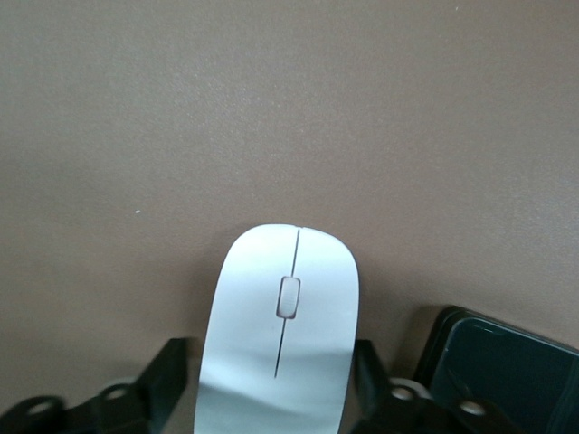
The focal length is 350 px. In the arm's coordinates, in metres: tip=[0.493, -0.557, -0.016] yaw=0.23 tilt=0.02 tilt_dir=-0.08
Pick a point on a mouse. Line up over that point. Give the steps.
Mouse: at (283, 334)
Spot straight below the gripper: (270, 353)
Error right in the picture ≈ 0.007 m
Error up in the picture ≈ 0.020 m
Picture right, in the arm's axes = (cos(yaw), sin(yaw)) = (cos(0.23), sin(0.23)) = (0.974, 0.228)
Picture up, in the arm's axes = (-sin(yaw), cos(yaw)) = (-0.228, 0.974)
Move = error right * picture right + error up * picture up = 0.007 * (0.974, 0.228) + 0.020 * (-0.228, 0.974) = (0.002, 0.021) m
Goal = tip + move = (0.493, -0.557) + (0.002, 0.021) = (0.495, -0.536) m
Distance to move = sqrt(0.002^2 + 0.021^2) = 0.021 m
Already lined up (within 0.02 m)? 0.021 >= 0.02, so no
